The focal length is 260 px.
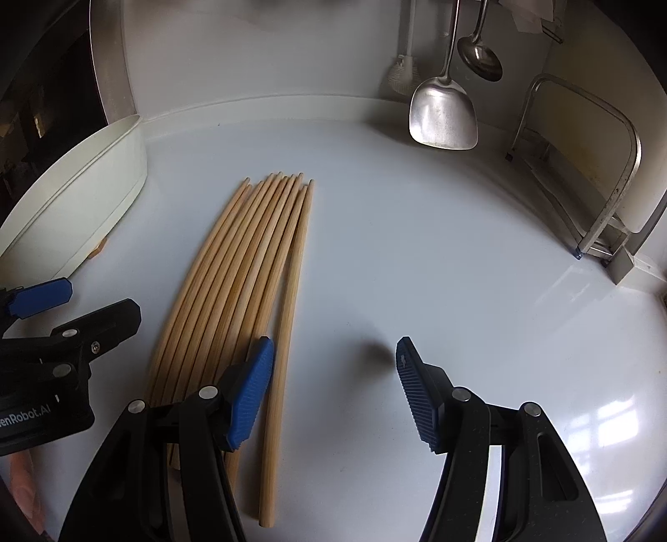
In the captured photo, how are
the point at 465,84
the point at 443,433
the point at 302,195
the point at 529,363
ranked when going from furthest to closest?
the point at 465,84, the point at 302,195, the point at 529,363, the point at 443,433

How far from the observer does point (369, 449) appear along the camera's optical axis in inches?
3.91

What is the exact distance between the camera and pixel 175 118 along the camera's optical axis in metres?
0.32

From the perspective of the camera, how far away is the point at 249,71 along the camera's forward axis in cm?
27.6

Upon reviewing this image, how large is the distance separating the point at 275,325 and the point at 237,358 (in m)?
0.03

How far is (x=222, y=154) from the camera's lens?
0.861 feet

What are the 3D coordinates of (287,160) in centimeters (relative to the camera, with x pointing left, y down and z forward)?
(5.1, -13.1, 24.7)

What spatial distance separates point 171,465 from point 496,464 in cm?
16.3

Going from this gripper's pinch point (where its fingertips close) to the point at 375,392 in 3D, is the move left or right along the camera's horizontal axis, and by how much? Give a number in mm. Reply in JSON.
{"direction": "right", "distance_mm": 19}

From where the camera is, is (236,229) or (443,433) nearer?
(443,433)

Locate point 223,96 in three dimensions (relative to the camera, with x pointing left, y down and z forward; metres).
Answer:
(0.182, -0.306, 0.307)

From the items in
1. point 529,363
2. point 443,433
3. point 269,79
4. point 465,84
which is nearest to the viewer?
point 443,433

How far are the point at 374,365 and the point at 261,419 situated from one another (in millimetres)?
62

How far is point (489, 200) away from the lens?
22.4cm

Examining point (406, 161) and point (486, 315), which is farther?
point (406, 161)

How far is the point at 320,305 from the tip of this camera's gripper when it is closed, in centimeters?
3.0

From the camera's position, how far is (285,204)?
19.5cm

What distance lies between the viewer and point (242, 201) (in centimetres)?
19.8

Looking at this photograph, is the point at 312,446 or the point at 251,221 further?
the point at 251,221

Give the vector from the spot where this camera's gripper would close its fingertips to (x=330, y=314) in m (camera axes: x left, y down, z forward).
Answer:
(0.003, -0.020, 0.013)

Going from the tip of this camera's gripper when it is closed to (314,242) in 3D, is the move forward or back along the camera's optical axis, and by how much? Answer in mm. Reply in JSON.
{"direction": "forward", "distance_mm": 45}

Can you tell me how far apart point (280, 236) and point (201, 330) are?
0.269 feet

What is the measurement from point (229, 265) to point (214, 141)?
25.6 centimetres

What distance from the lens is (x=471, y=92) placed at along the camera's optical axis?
26.2 cm

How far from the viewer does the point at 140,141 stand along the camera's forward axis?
184mm

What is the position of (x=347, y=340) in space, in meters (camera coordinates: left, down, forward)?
(-0.007, 0.030, 0.133)

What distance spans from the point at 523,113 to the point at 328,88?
299mm
